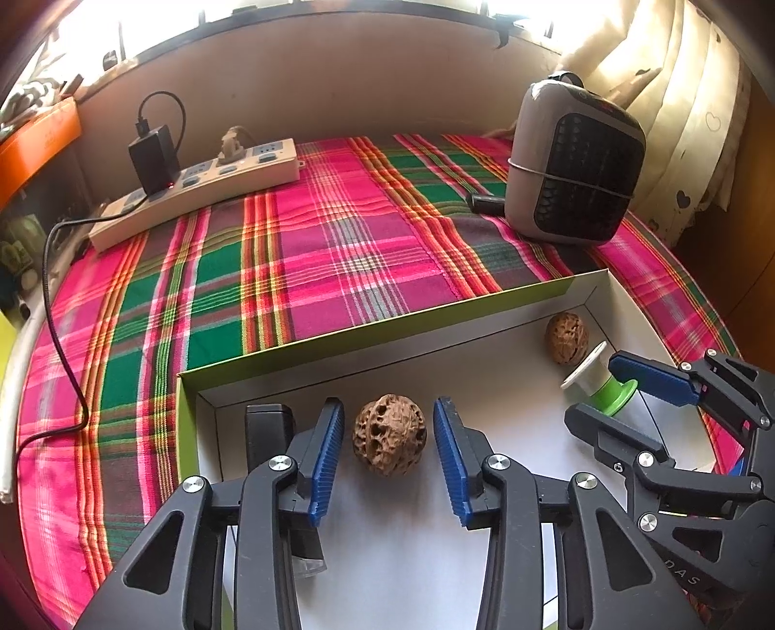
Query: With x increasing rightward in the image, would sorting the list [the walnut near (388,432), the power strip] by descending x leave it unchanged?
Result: yes
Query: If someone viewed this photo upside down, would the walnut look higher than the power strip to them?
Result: yes
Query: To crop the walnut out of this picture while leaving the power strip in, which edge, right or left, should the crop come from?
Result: right
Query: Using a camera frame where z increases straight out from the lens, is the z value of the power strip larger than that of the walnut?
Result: yes
